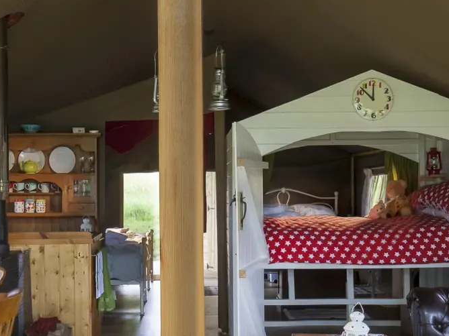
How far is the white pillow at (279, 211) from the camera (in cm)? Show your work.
Edge pixels: (263, 214), (300, 214)
Real span ≈ 36.9 cm
Span in pixels = 300 - 263 = 37 px
Focal length ≈ 760 px
Depth = focal length · real span / span in pixels = 760 · 36.9 / 37 = 757.9 cm
